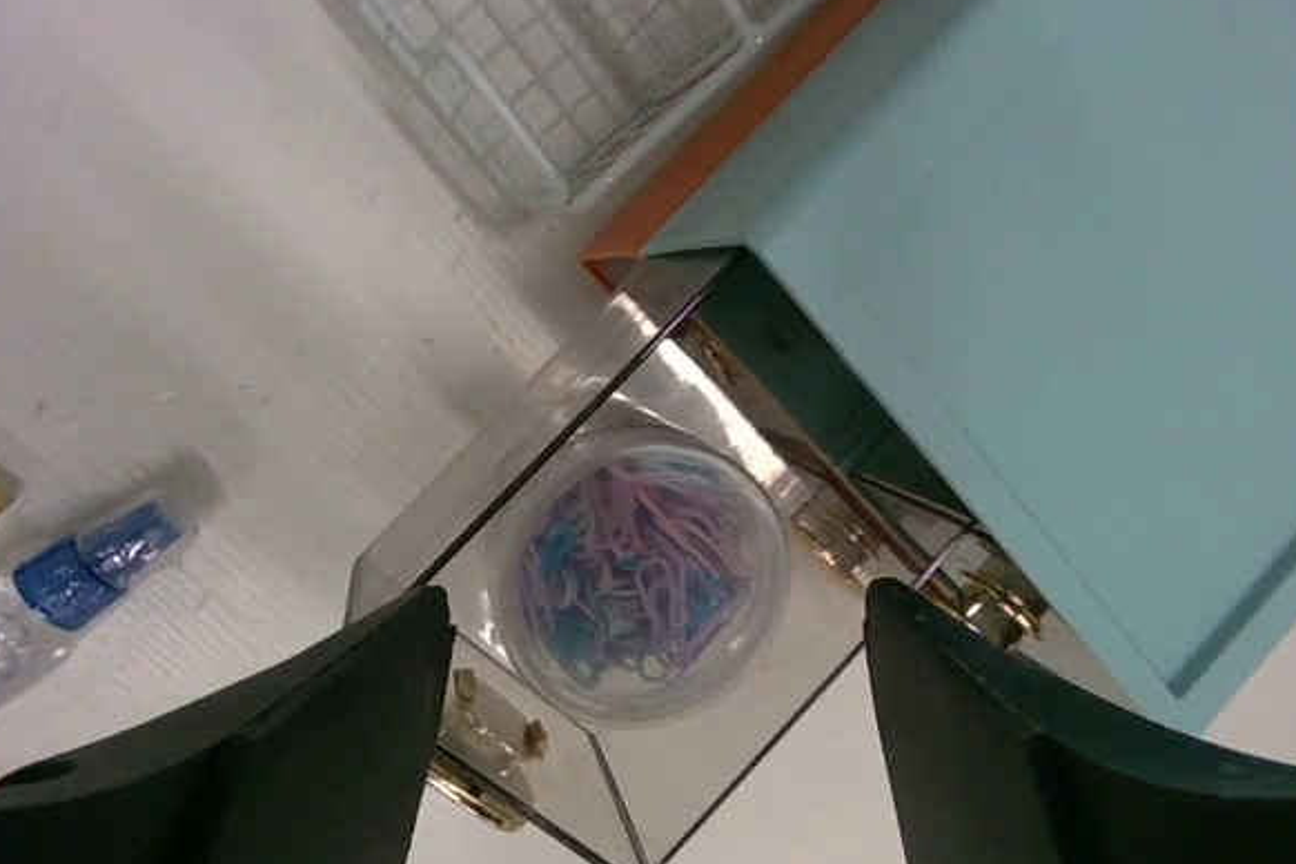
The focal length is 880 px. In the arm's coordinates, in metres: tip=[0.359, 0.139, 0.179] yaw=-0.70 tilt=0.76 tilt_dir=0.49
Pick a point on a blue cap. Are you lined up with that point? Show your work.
Blue cap: pixel (76, 580)
Where the gripper would land if lowered vertically: (610, 557)
Gap right in the image ≈ -0.124 m
Gap up in the image ≈ -0.020 m
Image right, in the arm's axes = (cos(yaw), sin(yaw)) = (cos(-0.70), sin(-0.70)) = (0.765, -0.644)
Image up, in the arm's axes = (-sin(yaw), cos(yaw)) = (0.644, 0.765)
Move = gap right × image right + gap up × image up = -0.124 × (0.765, -0.644) + (-0.020) × (0.644, 0.765) = (-0.108, 0.065) m
Target = tip + move = (0.359, 0.139) + (-0.108, 0.065) = (0.251, 0.204) m
Distance to move = √((-0.108)² + 0.065²) = 0.126 m
Lined up (within 0.02 m)? 0.126 ≥ 0.02, so no
